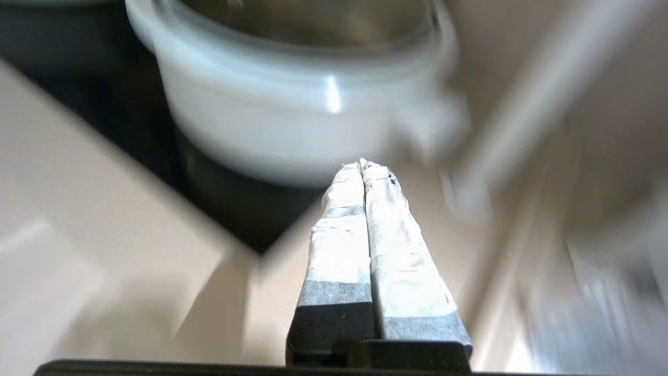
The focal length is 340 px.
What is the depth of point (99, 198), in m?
0.280
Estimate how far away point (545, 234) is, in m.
0.343
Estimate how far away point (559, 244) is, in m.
0.336
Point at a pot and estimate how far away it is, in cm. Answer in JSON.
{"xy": [271, 120], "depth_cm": 29.7}
